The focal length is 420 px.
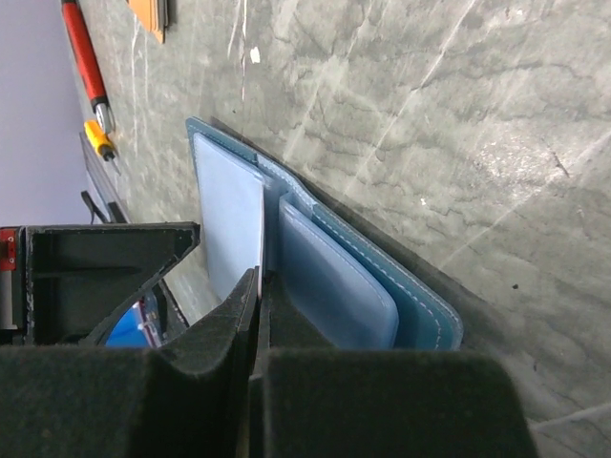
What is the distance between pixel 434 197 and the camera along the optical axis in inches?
3.99

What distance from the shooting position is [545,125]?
0.251 ft

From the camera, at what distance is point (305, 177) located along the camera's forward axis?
145 millimetres

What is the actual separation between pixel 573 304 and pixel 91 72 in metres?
0.440

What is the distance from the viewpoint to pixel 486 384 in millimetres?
32

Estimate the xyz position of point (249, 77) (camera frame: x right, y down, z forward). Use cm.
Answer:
(-2.2, -5.8, 15.9)

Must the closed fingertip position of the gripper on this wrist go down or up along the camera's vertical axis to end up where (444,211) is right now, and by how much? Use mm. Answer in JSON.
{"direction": "up", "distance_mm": 22}

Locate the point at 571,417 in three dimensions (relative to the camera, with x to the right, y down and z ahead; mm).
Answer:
(54, 39, 88)

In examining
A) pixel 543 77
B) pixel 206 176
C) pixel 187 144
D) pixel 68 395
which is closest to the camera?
pixel 68 395

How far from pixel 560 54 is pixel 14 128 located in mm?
712

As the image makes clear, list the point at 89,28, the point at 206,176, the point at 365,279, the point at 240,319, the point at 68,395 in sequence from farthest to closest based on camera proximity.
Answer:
the point at 89,28 → the point at 206,176 → the point at 365,279 → the point at 240,319 → the point at 68,395

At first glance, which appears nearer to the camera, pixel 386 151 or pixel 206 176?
pixel 386 151

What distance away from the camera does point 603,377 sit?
8.0 centimetres

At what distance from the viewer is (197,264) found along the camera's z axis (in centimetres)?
29.0

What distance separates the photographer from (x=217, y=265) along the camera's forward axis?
0.726 feet

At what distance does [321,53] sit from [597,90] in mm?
73

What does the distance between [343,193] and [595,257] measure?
6.9 centimetres

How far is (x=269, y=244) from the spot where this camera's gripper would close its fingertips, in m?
0.017

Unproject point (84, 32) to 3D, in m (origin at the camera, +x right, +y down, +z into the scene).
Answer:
(-0.218, -0.194, 0.392)

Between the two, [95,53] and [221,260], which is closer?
[221,260]

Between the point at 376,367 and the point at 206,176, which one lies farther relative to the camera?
the point at 206,176

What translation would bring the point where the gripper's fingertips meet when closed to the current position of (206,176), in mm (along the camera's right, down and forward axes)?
(-33, -44, 51)

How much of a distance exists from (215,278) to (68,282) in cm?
7.6

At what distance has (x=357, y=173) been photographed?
122 millimetres

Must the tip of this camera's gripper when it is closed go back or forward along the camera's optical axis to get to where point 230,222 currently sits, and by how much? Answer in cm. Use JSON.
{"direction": "forward", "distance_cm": 3.9}

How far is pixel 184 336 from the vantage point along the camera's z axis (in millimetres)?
85

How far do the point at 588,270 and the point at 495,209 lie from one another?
2.0cm
